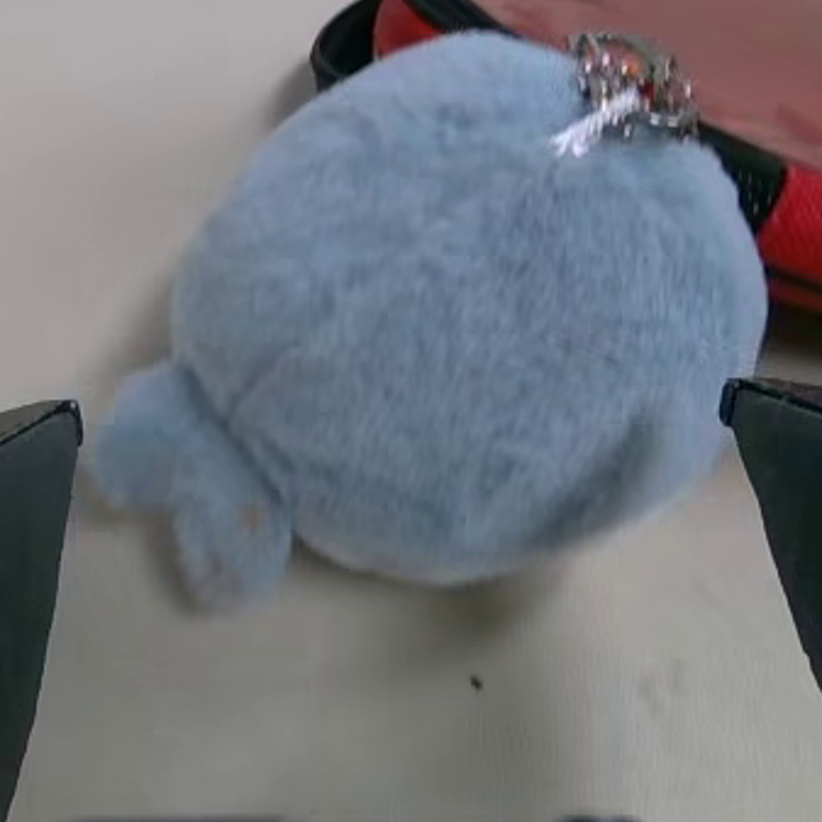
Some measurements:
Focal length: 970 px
Width-wise, the small grey-blue plush toy comes in at 0.064 metres.
The maximum extent of the small grey-blue plush toy is roughly 0.091 metres.
The camera's distance to the small grey-blue plush toy comes out to 0.111 metres.
